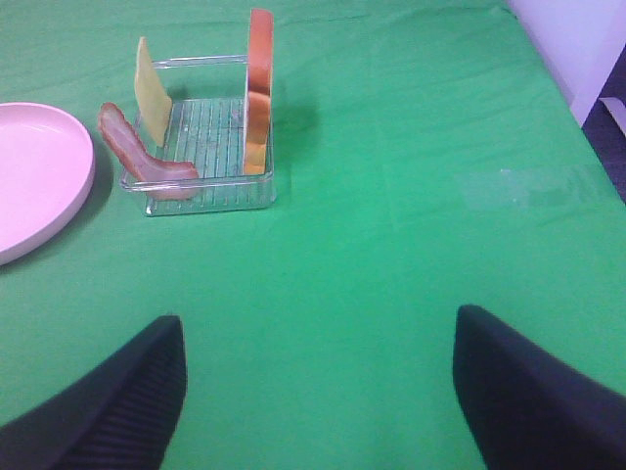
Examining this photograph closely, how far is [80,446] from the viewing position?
6.9 cm

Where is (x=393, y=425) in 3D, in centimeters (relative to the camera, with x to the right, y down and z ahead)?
(5.5, 14.2, 33.6)

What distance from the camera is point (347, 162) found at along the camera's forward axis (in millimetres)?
496

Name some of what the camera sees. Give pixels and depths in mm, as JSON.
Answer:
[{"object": "yellow cheese square", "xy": [153, 88], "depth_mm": 515}]

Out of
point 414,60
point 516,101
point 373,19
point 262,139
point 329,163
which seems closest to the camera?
point 262,139

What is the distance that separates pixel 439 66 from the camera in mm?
595

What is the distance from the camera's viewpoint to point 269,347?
373 mm

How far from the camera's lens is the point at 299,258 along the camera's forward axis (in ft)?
1.39

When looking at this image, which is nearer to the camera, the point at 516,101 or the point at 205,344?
the point at 205,344

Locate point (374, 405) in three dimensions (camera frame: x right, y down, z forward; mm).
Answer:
(43, 132, 345)

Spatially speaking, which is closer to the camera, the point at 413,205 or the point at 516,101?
the point at 413,205

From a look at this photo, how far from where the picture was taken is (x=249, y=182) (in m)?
0.44

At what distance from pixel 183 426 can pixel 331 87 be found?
1.285 ft

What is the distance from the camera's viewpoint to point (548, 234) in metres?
0.44

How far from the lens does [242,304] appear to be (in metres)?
0.40

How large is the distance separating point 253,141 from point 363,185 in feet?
0.37

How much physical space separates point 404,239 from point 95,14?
0.54 metres

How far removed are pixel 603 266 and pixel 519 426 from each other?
384 millimetres
